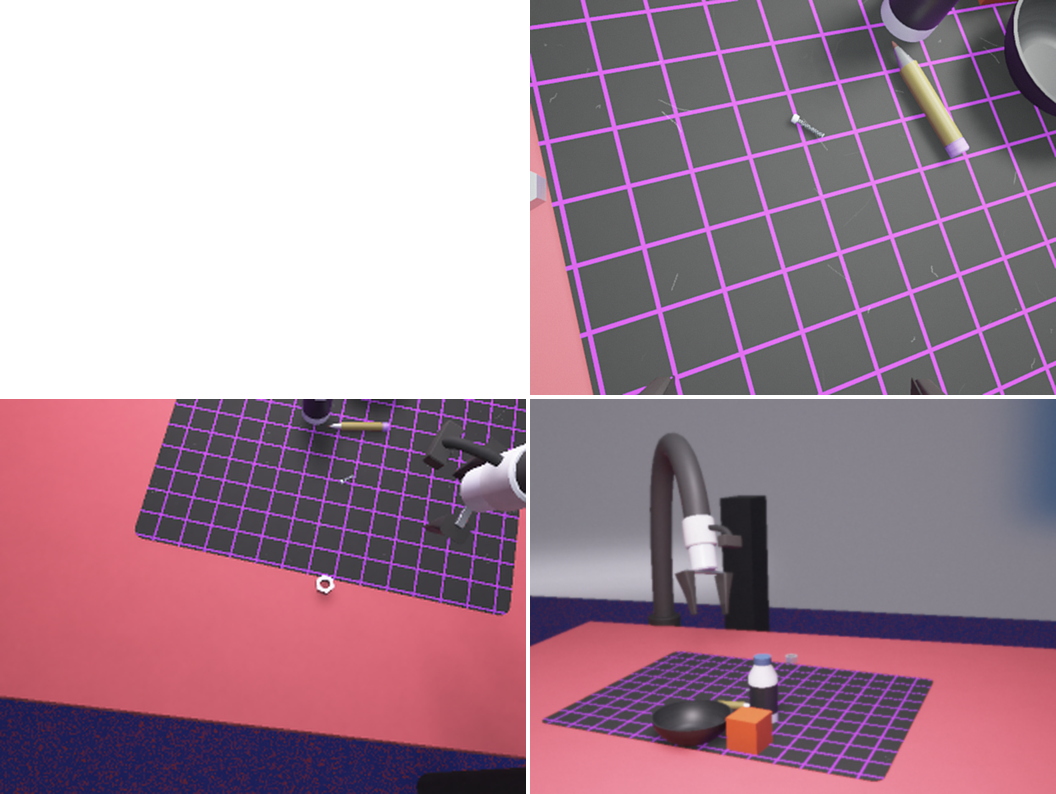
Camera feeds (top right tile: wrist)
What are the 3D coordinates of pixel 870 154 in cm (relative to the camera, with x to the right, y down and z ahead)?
(6.0, -3.3, 29.1)

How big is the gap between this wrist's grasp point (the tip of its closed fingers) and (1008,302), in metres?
0.227

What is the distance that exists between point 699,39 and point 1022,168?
0.915 ft

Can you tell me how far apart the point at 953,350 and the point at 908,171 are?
0.442 ft

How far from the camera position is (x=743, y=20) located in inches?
11.55

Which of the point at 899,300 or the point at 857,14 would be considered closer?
the point at 899,300

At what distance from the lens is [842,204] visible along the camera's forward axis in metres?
0.278

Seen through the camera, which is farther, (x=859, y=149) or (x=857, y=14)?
(x=857, y=14)

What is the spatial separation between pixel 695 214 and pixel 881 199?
136 millimetres

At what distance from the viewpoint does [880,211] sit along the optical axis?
11.13 inches

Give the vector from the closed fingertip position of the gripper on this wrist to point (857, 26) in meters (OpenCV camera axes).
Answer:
(0.053, -0.208, 0.181)

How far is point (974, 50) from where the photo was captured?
0.328 m

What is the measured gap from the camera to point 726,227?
26.0 cm

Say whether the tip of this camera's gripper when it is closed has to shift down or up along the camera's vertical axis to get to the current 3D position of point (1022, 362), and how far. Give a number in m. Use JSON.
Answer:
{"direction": "down", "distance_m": 0.055}

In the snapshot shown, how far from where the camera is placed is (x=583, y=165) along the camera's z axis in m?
0.250

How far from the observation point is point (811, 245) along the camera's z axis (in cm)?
26.8

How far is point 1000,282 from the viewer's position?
28.9cm

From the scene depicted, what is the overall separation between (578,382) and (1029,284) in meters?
0.323

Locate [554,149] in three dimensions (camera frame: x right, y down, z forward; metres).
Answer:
(-0.157, -0.031, 0.249)

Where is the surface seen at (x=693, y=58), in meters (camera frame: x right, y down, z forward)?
(-0.074, -0.102, 0.279)

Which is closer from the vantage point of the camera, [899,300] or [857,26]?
[899,300]

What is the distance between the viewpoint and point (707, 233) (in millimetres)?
256

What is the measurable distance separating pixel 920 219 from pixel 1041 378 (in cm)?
14.6

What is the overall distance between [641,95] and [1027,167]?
310 millimetres
